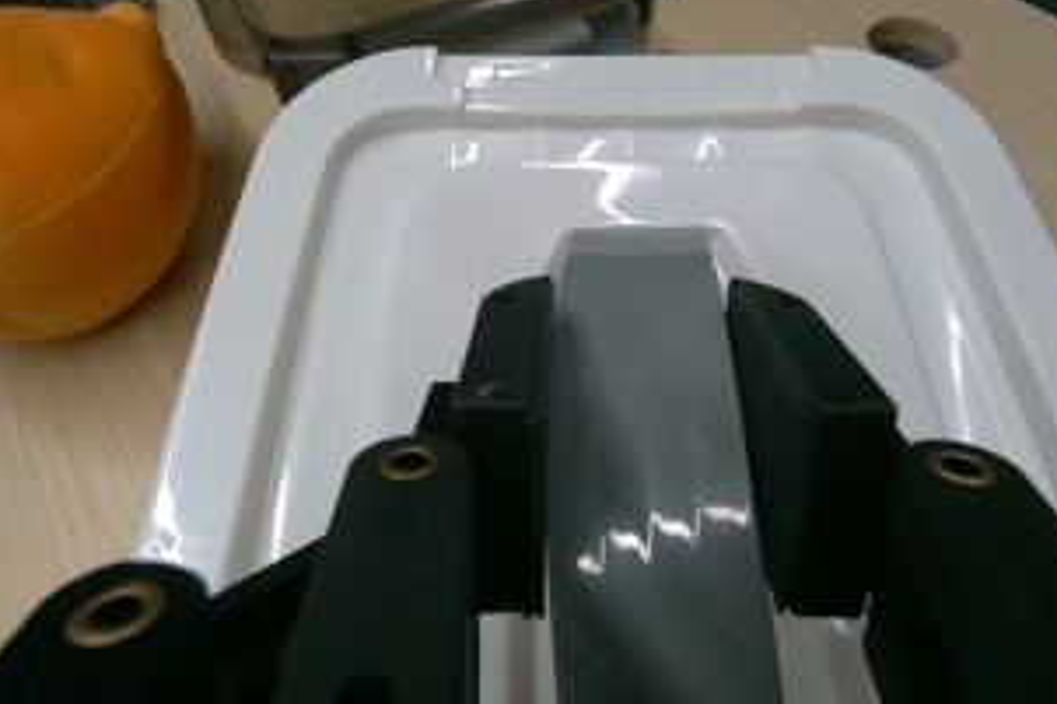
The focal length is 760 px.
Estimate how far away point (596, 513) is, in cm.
8.1
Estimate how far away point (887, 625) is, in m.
0.07
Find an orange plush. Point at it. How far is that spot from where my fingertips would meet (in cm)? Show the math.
Where the fingertips would meet: pixel (623, 328), depth ≈ 11.2 cm
Orange plush: pixel (8, 155), depth ≈ 24.2 cm
Ahead = object depth - fingertip depth = 24.2 - 11.2 = 13.0 cm
Right of the fingertips ≈ -18.7 cm
Down from the fingertips ≈ -4.8 cm
Total distance = sqrt(ahead^2 + right^2 + down^2) = sqrt(13.0^2 + (-18.7)^2 + (-4.8)^2) = 23.3 cm
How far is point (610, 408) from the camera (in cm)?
8.9
